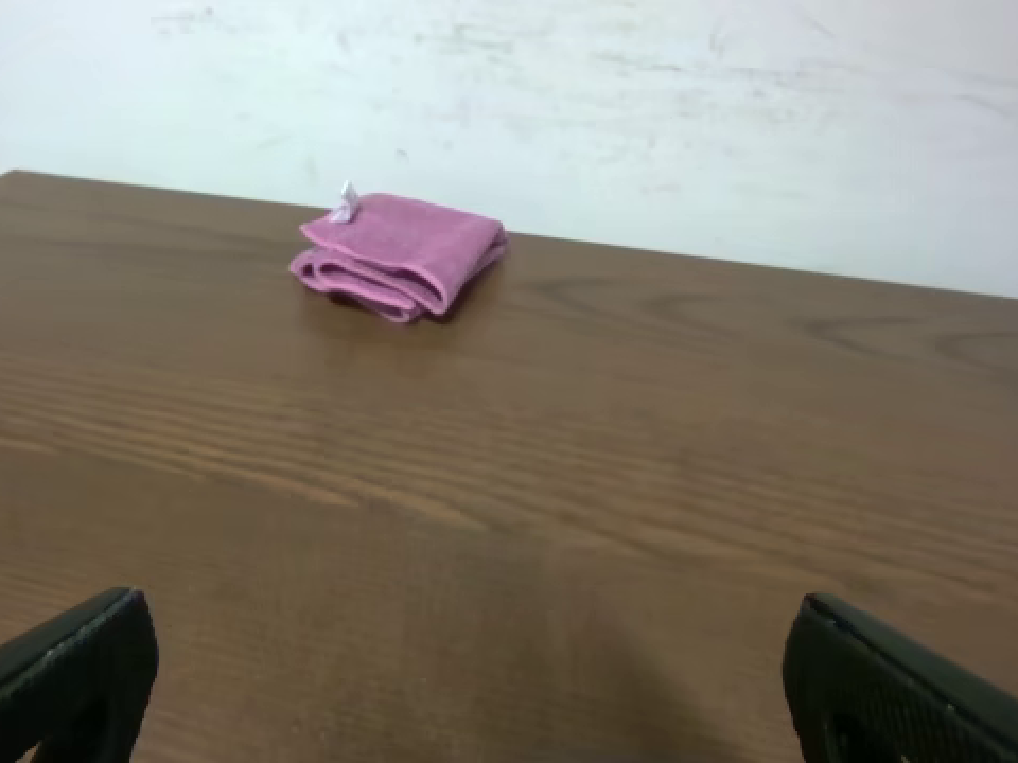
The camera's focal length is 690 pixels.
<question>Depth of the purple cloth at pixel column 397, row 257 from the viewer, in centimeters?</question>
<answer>Around 46.0 centimeters</answer>
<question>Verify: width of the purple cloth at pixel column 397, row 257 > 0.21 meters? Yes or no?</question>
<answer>No</answer>
